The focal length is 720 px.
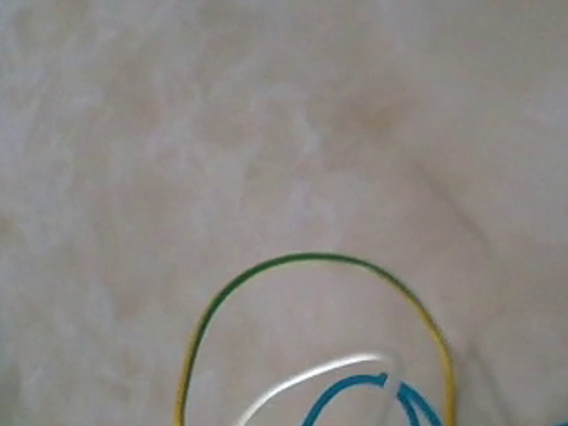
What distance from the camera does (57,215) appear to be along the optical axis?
257mm

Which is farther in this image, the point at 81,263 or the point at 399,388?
the point at 81,263

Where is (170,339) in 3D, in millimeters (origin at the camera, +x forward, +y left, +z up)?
(205, 32, -36)

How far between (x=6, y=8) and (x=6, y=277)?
0.406ft

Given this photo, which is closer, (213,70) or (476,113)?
(476,113)

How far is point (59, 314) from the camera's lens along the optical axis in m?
0.241

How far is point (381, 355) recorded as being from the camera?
159 mm

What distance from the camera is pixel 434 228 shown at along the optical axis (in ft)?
0.532

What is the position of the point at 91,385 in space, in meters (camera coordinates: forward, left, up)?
(0.221, 0.059, -0.053)

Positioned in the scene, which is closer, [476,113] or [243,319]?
[476,113]

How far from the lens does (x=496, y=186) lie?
0.510 ft

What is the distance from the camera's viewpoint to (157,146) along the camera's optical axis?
23.3 centimetres

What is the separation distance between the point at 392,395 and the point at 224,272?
67mm

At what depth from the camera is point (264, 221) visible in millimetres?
195

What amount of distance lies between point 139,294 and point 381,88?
0.311 feet

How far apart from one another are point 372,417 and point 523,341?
3.7 centimetres

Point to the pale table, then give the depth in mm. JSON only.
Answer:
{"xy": [306, 70], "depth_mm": 202}

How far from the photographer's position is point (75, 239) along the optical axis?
0.247 meters
